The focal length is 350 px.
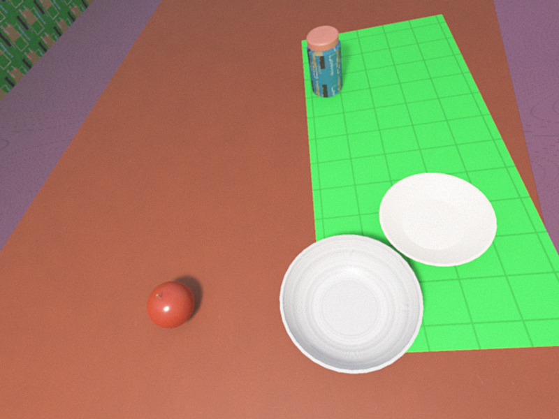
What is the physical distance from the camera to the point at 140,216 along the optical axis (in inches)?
24.08

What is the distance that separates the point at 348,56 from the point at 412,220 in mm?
414

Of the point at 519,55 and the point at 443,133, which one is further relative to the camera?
the point at 519,55

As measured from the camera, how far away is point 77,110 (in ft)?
7.687

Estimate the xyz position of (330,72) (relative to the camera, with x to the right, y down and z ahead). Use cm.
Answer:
(9.2, -24.8, 62.5)

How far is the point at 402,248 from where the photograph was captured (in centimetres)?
46.4

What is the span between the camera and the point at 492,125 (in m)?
0.568

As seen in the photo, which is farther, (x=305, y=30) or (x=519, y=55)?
(x=519, y=55)

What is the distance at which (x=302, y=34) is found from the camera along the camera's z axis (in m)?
0.810

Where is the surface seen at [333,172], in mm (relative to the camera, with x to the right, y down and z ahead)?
(91, -62, 580)

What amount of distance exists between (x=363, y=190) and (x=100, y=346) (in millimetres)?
455

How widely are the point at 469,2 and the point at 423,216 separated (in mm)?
564

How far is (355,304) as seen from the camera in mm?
455

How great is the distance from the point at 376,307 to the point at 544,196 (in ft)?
4.395

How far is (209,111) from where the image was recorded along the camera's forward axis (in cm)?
72.7

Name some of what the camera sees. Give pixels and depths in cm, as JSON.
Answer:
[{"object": "plate", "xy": [437, 219], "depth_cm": 49.5}, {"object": "jar", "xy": [325, 61], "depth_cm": 60.5}, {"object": "bowl", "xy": [351, 304], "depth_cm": 45.6}]

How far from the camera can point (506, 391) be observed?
37.8 centimetres

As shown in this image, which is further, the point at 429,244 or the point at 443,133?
the point at 443,133
